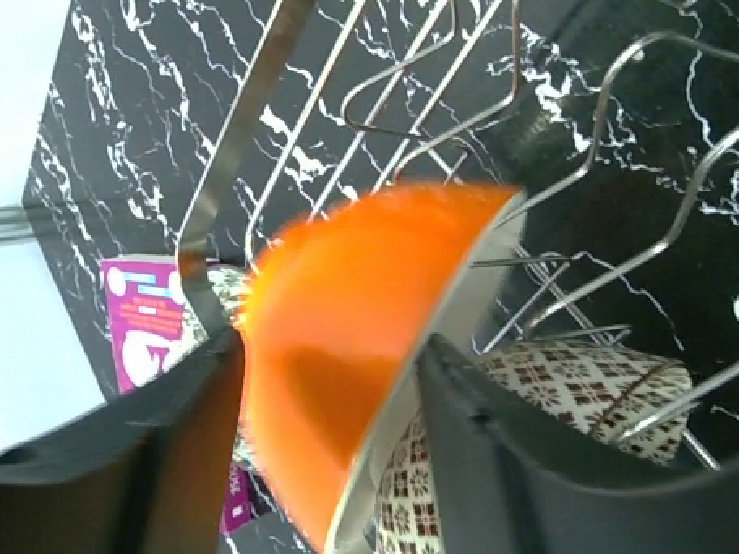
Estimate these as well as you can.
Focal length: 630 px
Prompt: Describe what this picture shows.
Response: A gripper holds an orange bowl at a metal dish rack, with patterned brown-and-white dishware and a purple printed package nearby on a black surface with white veins.

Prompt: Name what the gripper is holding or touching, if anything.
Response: An orange bowl with a whitish inside

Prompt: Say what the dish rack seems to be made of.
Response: Metal wire

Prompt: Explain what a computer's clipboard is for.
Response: It temporarily stores copied or cut data so that it can be pasted elsewhere.

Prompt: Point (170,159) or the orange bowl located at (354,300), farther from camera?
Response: point (170,159)

